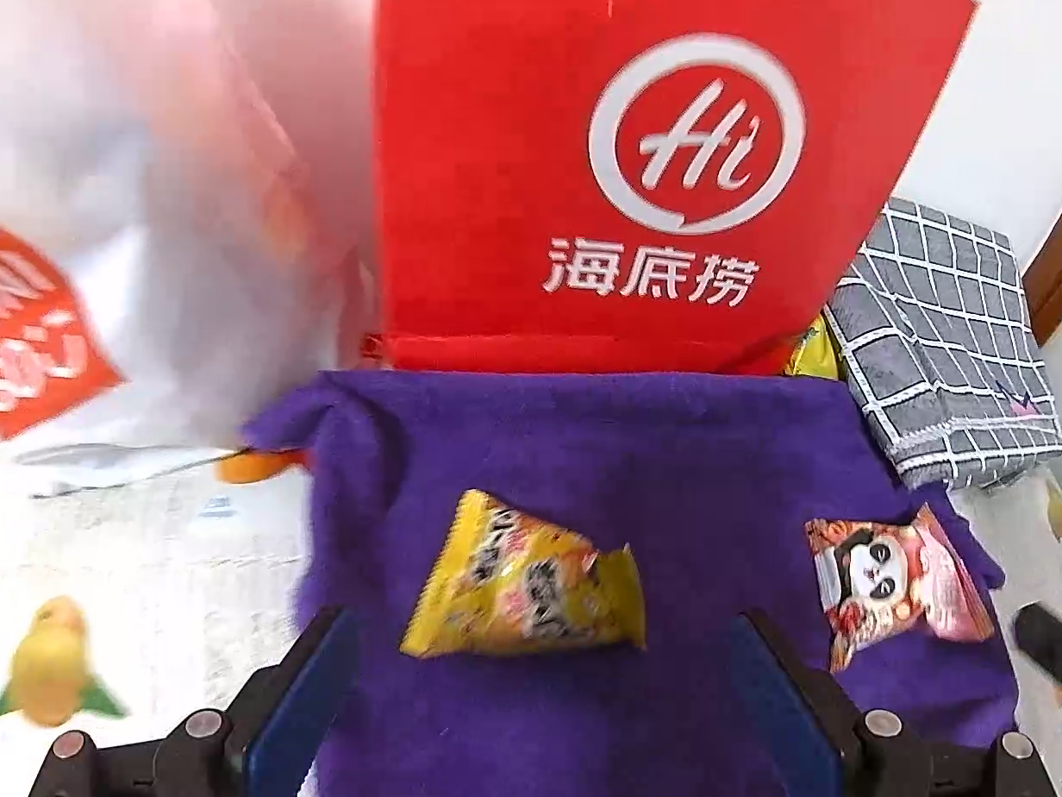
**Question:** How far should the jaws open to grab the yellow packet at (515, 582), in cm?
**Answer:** Maybe 5.2 centimetres.

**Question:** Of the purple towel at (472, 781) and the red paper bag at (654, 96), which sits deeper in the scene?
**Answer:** That would be the purple towel.

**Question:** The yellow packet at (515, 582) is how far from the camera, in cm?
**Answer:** That's 17.6 centimetres.

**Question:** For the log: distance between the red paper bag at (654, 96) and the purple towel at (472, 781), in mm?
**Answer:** Around 246 millimetres.

